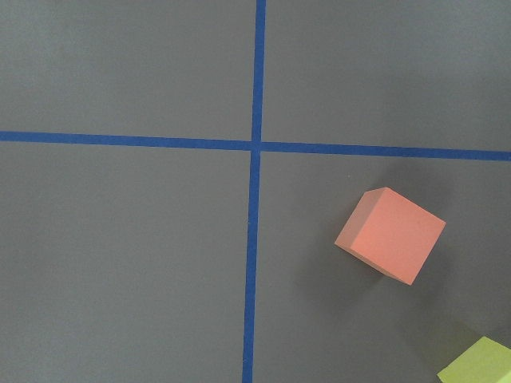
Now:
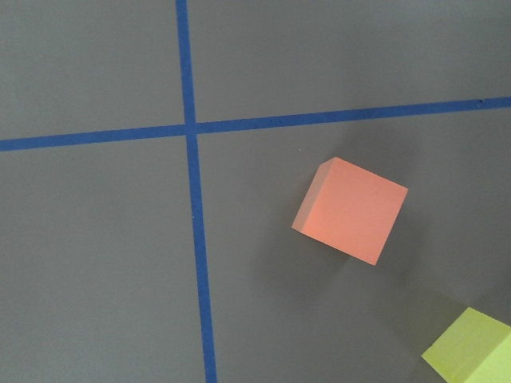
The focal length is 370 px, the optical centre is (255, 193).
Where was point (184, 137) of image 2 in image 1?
[249, 152]
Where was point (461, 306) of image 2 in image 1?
[478, 334]
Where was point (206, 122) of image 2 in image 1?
[270, 142]
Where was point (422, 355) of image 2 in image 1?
[438, 374]
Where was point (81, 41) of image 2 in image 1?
[171, 59]
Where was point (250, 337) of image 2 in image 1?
[285, 337]
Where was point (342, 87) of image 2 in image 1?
[393, 126]
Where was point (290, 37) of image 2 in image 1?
[352, 77]
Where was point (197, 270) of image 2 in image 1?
[246, 271]
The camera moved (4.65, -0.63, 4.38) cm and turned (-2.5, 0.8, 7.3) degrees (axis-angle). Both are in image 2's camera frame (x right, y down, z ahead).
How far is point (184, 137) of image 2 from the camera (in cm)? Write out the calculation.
In image 1: (249, 152)
Lens distortion: small
Corrected for the turn = (249, 152) rotated by (2.5, -0.8, -7.3) degrees = (238, 137)
Disparity in x = 238 - 184 = 54 px
Pixels from centre = 238 - 255 = -17 px
Depth = (focal length * move right - pixels from centre * move ahead) / disparity = (370 * 4.65 - (-17) * 4.38) / 54 = (1720.5 - (-74.46)) / 54 = 1794.96 / 54 = 33.2 cm
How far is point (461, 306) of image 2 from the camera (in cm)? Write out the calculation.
In image 1: (478, 334)
Lens distortion: small
Corrected for the turn = (478, 334) rotated by (2.5, -0.8, -7.3) degrees = (483, 286)
Disparity in x = 483 - 461 = 22 px
Pixels from centre = 483 - 255 = 228 px
Depth = (focal length * move right - pixels from centre * move ahead) / disparity = (370 * 4.65 - 228 * 4.38) / 22 = (1720.5 - 998.64) / 22 = 721.86 / 22 = 32.8 cm
